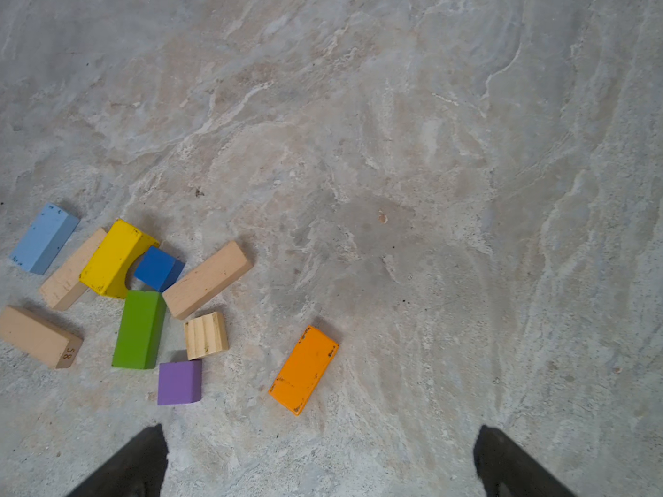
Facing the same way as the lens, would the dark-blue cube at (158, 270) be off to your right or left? Left.
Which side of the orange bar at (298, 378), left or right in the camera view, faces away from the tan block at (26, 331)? Right.
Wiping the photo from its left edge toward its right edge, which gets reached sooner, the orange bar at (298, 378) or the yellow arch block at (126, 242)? The yellow arch block.
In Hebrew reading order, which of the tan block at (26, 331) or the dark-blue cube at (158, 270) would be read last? The tan block.
